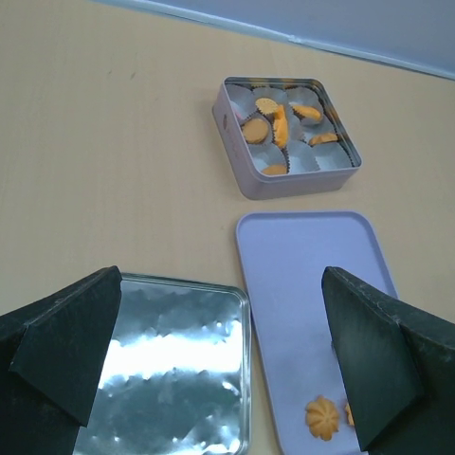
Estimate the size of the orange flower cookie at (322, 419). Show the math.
True size ≈ 4.0 cm
Endpoints: (314, 401), (331, 436)
Size in pixels = sqrt((331 - 314)^2 + (436 - 401)^2) = 39 px
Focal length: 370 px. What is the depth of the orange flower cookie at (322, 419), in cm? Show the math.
Distance from the camera = focal length * true size / size in pixels = 370 * 4.0 / 39 = 37.9 cm
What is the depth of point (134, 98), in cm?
54.0
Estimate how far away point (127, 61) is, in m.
0.569
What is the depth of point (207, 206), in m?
0.496
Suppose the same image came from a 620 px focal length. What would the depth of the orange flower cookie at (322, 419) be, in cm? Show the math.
Distance from the camera = focal length * true size / size in pixels = 620 * 4.0 / 39 = 63.6 cm
